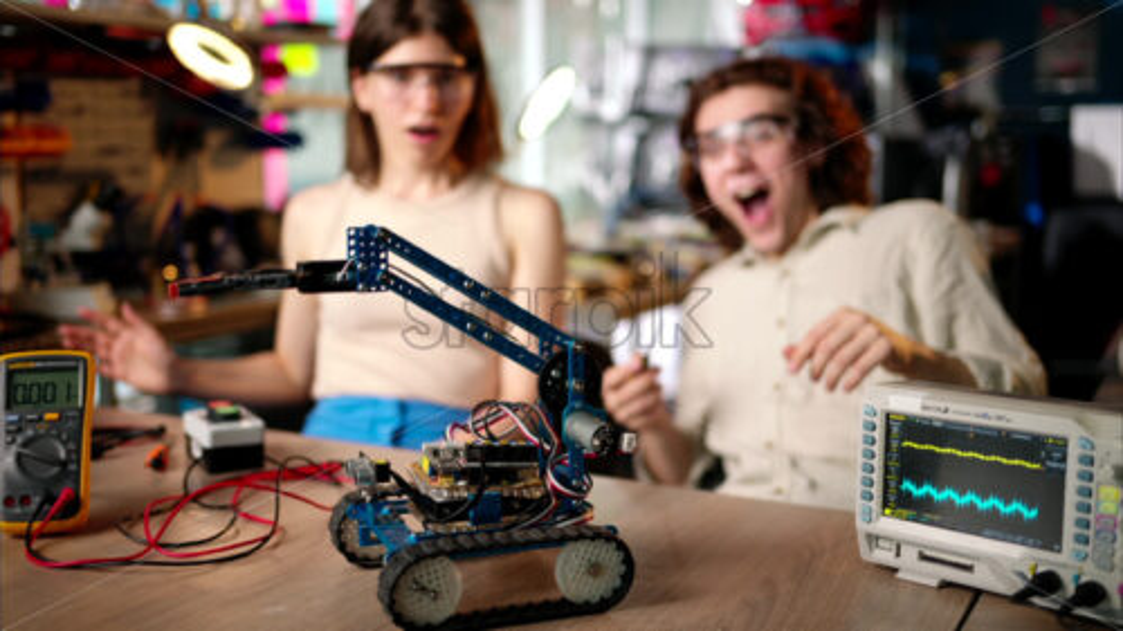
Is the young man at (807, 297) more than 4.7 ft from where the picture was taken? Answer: Yes
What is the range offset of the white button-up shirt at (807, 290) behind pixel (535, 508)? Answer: Approximately 2.0 ft
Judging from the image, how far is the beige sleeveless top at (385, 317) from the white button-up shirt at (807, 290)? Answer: Approximately 2.0 ft
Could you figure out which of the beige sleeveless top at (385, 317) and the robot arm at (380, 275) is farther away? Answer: The beige sleeveless top
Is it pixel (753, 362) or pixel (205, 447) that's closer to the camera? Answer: Pixel (205, 447)
